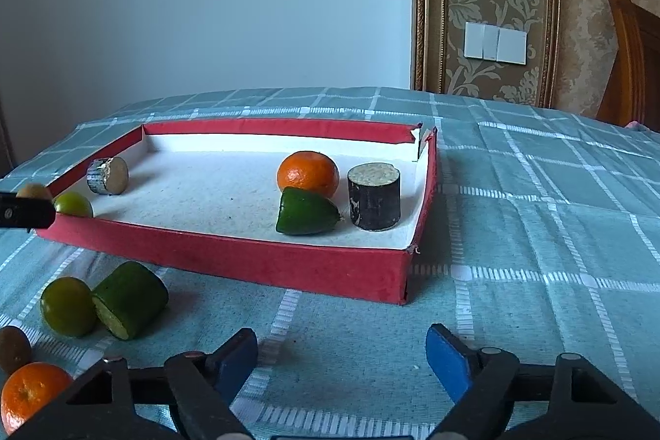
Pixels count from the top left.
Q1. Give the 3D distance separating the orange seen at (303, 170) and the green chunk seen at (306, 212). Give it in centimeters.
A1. 3.7 cm

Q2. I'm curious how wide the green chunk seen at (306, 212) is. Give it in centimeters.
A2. 2.7 cm

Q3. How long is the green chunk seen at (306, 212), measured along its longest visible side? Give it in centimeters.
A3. 3.9 cm

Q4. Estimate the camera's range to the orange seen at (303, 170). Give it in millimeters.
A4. 245 mm

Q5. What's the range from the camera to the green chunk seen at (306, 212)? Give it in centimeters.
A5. 22.4 cm

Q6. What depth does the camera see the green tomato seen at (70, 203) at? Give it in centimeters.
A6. 22.6 cm

